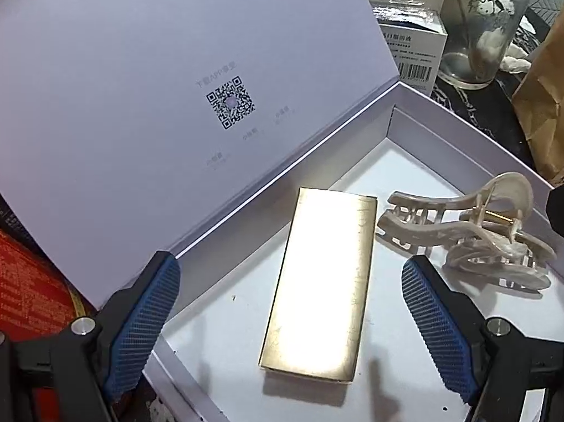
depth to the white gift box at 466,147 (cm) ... 19.6
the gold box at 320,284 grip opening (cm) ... 4.4
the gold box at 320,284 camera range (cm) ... 15.7
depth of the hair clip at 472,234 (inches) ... 6.2
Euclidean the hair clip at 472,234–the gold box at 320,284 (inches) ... 3.3
